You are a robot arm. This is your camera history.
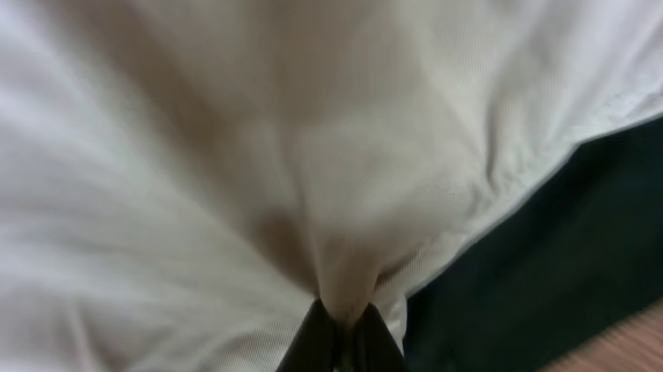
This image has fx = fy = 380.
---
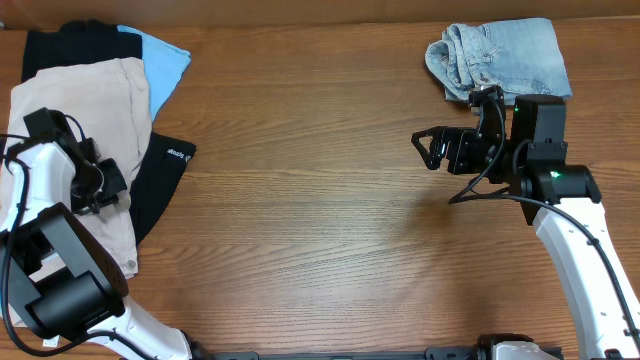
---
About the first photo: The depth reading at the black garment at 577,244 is 12.9 cm.
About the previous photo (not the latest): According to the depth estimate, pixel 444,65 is 10.6 cm from the camera.
